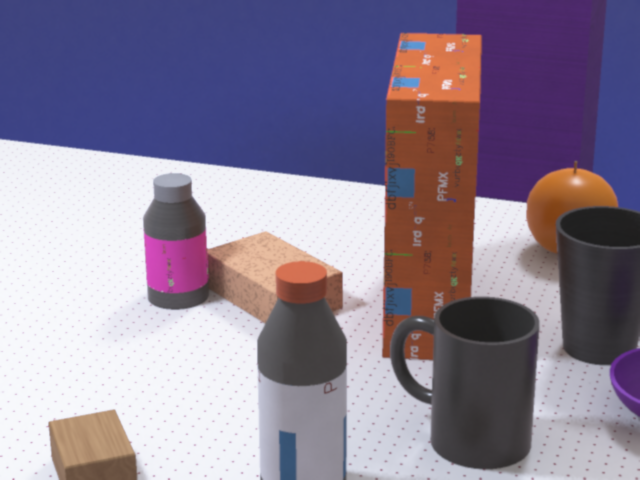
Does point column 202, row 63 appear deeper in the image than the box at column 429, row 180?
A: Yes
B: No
A
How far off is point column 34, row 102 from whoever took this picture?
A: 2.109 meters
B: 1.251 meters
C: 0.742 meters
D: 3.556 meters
D
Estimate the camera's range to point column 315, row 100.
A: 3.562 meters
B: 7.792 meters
A
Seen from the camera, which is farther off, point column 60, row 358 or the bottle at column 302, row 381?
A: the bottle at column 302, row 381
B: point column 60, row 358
B
